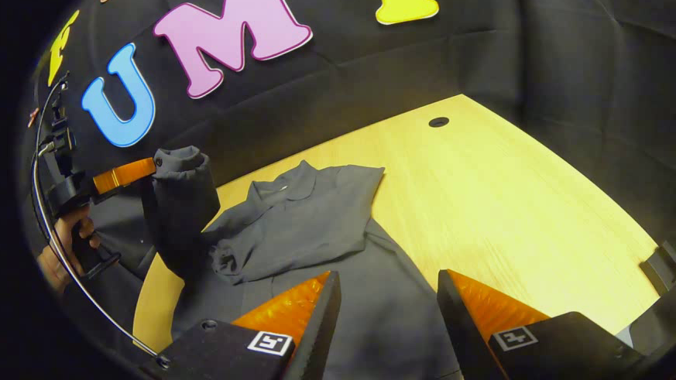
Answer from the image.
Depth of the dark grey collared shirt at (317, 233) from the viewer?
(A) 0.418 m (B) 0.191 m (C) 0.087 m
A
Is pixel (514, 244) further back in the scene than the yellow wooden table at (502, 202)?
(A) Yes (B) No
B
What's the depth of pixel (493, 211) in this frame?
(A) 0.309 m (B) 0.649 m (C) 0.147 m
A
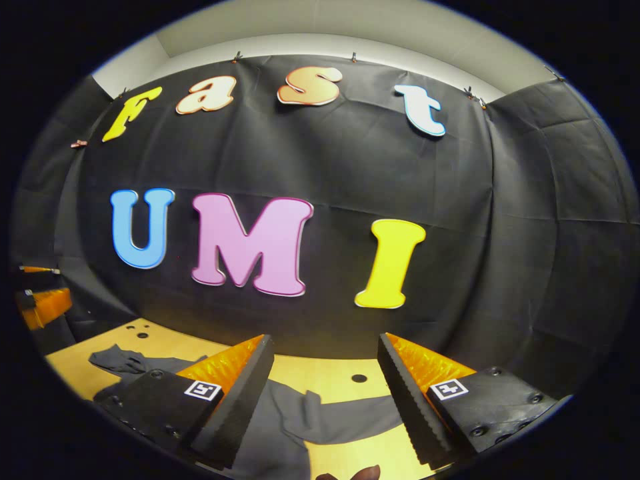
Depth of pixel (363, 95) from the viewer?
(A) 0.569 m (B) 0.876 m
A
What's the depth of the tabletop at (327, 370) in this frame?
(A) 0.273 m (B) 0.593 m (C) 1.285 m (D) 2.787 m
B
